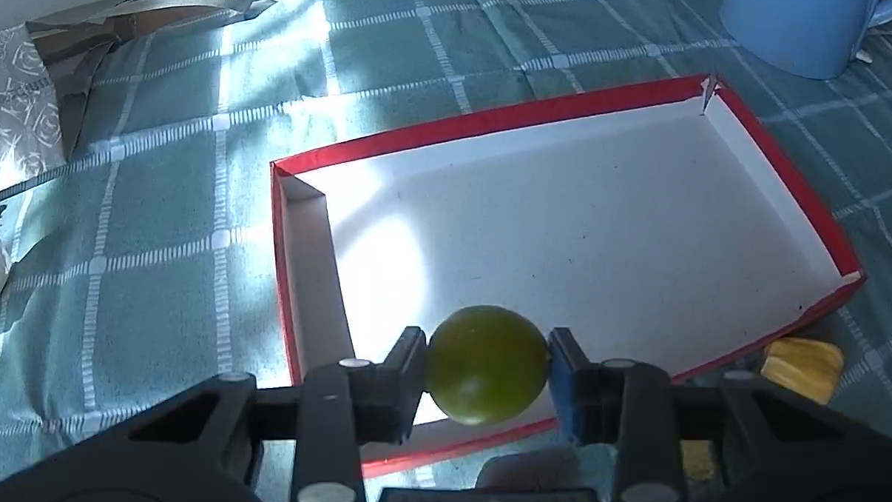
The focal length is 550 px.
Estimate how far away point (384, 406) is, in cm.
9.4
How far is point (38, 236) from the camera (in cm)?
29.7
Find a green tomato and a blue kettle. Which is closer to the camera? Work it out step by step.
Green tomato: at (488, 355), depth: about 13.3 cm
Blue kettle: at (800, 4), depth: about 41.7 cm
Comparison: 13.3 < 41.7
Closer: green tomato
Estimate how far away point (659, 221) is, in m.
0.33
